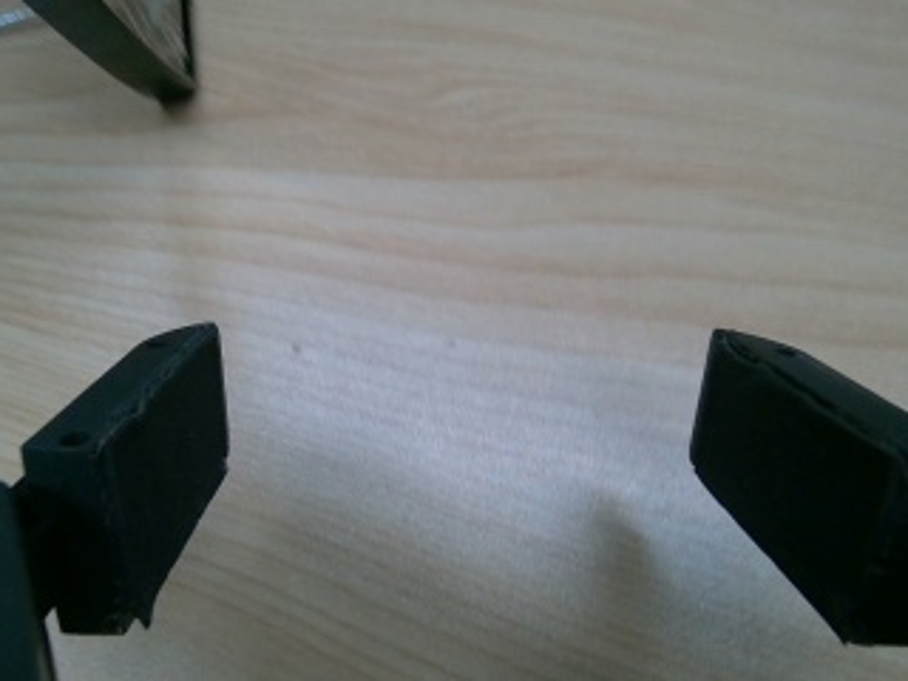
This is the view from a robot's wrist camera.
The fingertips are 1.6 cm off the table.
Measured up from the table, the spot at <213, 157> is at 0.0 cm.
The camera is 11.5 cm above the table.
